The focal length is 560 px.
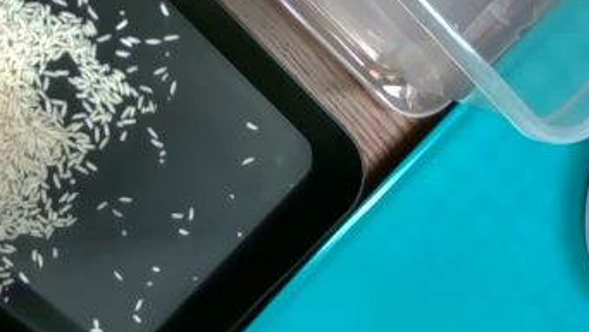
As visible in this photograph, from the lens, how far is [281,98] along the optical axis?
27.0 centimetres

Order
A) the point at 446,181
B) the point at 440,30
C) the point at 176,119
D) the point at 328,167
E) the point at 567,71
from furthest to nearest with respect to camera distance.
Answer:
the point at 446,181
the point at 328,167
the point at 176,119
the point at 567,71
the point at 440,30

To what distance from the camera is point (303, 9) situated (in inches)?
10.51

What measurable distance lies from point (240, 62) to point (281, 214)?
0.078m

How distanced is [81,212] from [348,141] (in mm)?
131

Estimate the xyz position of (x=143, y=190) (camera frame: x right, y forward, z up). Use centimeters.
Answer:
(-7.3, 26.4, -1.1)

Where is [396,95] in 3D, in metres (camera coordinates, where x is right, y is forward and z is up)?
(0.048, 0.289, 0.034)

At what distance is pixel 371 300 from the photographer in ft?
1.018

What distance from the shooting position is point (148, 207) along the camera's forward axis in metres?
0.266

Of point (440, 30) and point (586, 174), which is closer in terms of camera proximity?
point (440, 30)

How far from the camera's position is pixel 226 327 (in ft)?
0.881

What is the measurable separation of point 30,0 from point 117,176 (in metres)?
0.087

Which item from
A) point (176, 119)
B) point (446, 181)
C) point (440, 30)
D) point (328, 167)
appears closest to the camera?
point (440, 30)

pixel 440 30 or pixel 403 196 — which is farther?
pixel 403 196

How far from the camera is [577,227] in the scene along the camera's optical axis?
0.337 meters

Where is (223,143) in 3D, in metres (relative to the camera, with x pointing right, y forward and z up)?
(-0.035, 0.271, 0.011)

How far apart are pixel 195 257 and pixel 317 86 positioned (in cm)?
10.3

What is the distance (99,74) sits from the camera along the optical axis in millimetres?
247

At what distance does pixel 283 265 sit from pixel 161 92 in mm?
103

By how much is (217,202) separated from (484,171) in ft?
0.464

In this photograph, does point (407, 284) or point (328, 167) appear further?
point (407, 284)

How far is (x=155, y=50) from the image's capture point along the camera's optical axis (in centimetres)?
25.3

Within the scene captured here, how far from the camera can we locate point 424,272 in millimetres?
316
